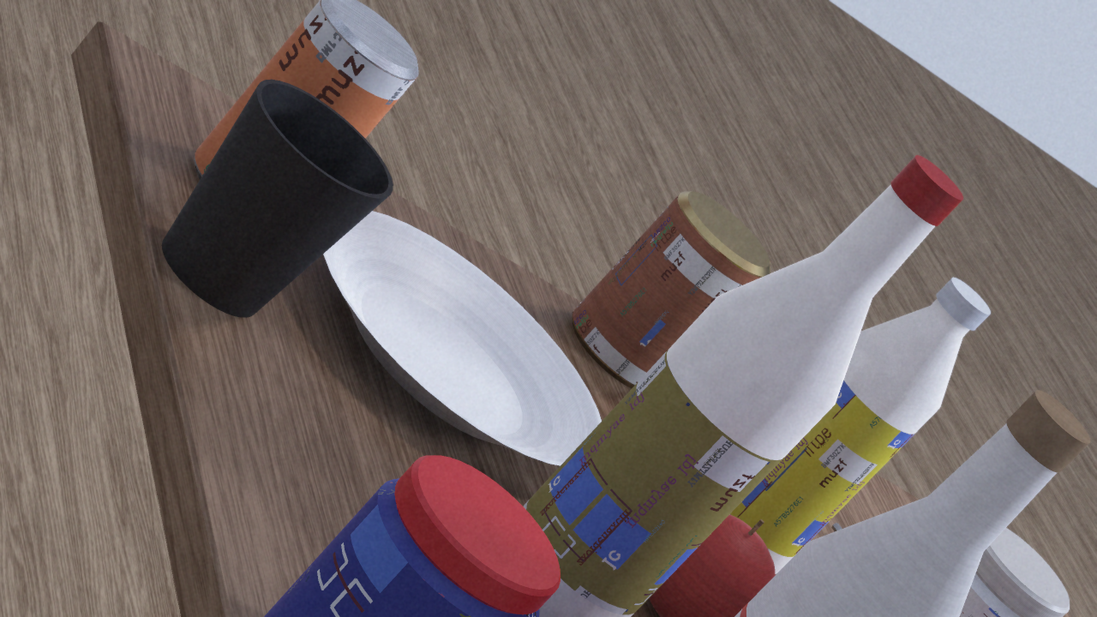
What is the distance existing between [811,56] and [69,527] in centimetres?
375.8

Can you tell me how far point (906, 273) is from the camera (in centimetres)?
534.6

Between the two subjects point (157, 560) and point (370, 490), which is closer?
point (370, 490)

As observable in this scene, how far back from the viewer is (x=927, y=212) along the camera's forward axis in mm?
1336

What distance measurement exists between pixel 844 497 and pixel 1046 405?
0.523 metres

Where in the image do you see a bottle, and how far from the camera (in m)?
[722,408], 1.355 m

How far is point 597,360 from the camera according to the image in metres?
1.771

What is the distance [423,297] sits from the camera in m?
1.646

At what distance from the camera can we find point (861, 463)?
65.61 inches

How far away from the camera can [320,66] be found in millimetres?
1528

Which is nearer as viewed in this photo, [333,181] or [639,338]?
[333,181]

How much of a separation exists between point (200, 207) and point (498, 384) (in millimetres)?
249

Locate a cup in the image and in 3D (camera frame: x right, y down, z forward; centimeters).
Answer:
[273,200], at (-13.5, -5.3, 142.5)

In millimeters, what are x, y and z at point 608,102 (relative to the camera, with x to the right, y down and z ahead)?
(101, -346, 4864)

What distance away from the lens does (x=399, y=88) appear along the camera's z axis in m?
1.544

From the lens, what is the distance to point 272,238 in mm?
1436

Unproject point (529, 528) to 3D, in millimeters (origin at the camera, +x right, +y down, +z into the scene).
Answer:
(-8, 92, 1218)

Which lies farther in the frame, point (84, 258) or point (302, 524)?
point (84, 258)

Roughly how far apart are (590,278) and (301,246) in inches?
105.62
